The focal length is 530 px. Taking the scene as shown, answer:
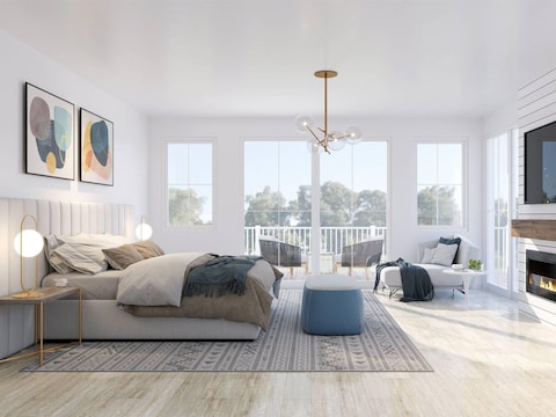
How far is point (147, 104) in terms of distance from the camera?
23.8ft

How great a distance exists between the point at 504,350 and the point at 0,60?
474cm

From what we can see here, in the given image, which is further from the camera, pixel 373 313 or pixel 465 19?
pixel 373 313

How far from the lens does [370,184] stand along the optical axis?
815cm

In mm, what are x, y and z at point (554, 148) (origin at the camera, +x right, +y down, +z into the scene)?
(2698, -583, 4979)

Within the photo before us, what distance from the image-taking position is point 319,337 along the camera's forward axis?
15.9 feet

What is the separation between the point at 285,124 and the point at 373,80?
99.7 inches

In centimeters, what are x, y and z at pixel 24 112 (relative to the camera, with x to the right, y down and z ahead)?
(-216, -82, 464)

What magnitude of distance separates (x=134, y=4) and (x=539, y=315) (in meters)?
4.83

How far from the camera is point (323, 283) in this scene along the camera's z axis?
5060 mm

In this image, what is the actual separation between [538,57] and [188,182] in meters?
5.24

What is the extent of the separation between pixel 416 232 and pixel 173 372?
5.09 metres

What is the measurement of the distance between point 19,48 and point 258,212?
435cm

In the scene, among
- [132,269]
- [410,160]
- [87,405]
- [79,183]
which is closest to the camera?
[87,405]

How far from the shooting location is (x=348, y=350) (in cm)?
438

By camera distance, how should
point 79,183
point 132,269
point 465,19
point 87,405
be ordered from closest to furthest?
point 87,405, point 465,19, point 132,269, point 79,183

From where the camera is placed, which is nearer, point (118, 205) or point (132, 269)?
point (132, 269)

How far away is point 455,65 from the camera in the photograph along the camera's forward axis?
5.16 metres

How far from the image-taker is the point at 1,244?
4.17 m

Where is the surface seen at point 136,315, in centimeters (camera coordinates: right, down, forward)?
(-124, 94, 469)

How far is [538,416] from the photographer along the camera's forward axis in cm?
289

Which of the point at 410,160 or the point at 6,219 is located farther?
the point at 410,160

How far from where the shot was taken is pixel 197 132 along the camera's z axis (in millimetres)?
8178
